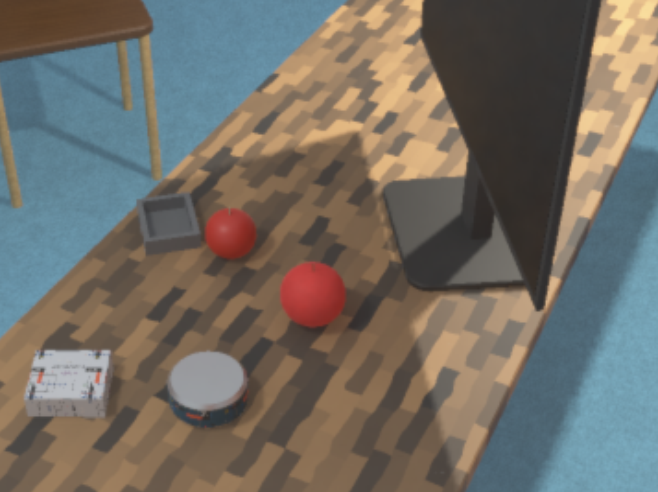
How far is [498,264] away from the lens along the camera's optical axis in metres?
1.310

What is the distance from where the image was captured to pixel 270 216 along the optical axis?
4.565ft

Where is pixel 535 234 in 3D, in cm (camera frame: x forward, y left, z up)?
(105.2, -19.6, 1.1)

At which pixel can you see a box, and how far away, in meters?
(69, 384), 1.108 meters

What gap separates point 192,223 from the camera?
1.340 metres

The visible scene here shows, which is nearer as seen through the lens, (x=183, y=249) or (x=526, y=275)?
(x=526, y=275)

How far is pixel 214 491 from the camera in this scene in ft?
3.425

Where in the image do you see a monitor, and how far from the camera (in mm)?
(496, 65), 1140 mm

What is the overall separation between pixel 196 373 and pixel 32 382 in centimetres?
17.6

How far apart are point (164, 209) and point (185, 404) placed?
377 millimetres

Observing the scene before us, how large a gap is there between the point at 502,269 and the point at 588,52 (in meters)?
0.449

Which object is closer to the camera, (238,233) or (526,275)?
(526,275)

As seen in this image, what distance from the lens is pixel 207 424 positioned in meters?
1.097

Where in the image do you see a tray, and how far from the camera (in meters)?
(168,223), 1.370 meters

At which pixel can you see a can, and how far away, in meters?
(207, 389), 1.101 meters

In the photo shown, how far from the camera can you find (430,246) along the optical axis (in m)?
1.335

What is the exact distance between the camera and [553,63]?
0.961 meters

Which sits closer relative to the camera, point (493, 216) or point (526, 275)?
point (526, 275)

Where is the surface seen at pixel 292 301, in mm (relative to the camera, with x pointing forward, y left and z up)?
(1192, 42, -62)

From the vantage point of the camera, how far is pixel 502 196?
1.156 m

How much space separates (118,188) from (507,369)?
1778mm
